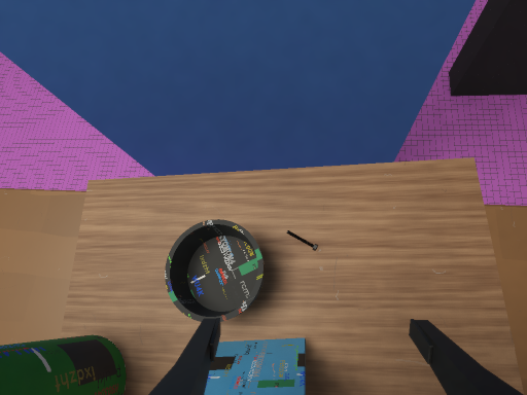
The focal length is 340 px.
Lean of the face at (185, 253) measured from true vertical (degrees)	8
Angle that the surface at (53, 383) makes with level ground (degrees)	90
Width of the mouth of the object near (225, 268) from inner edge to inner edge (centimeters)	6
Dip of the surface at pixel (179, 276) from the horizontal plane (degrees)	82
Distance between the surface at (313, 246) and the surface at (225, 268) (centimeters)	7
